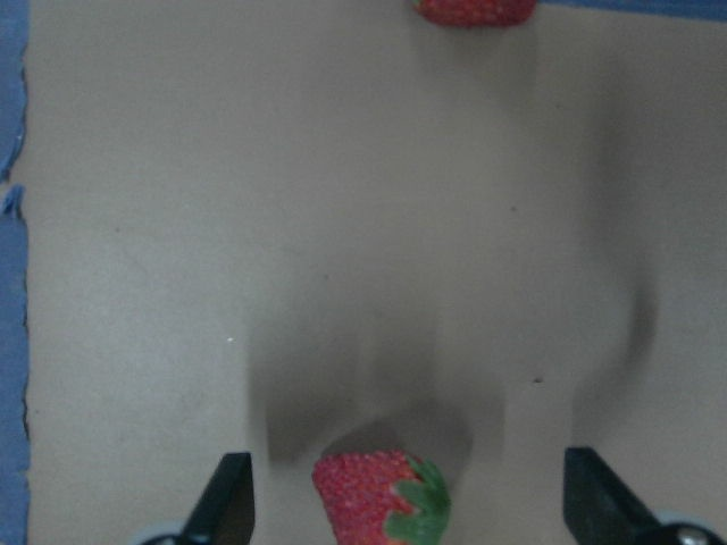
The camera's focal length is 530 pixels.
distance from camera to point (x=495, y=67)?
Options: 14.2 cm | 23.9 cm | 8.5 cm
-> 14.2 cm
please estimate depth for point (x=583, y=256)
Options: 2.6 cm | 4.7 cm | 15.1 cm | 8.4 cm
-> 15.1 cm
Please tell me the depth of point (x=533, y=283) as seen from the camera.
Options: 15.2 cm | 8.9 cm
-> 15.2 cm
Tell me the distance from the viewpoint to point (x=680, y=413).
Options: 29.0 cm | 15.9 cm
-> 15.9 cm
